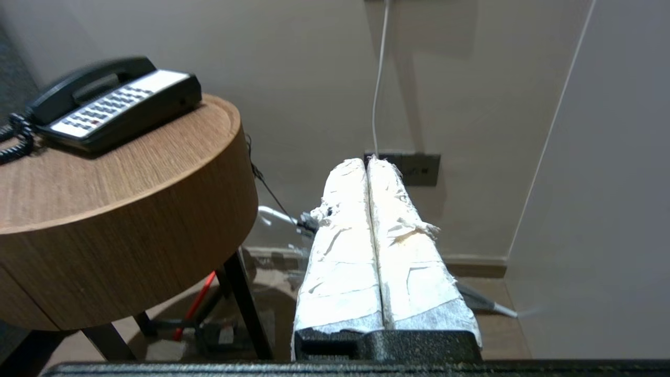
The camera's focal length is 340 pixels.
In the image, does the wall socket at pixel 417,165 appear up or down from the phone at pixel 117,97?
down

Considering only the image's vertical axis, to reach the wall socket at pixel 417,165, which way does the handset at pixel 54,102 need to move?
down

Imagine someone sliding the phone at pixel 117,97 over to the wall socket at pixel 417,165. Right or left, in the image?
right

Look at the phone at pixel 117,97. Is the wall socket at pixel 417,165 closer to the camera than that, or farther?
farther

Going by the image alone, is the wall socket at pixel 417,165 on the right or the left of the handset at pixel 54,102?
right

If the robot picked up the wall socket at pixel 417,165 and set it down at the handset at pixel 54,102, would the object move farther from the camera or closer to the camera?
closer

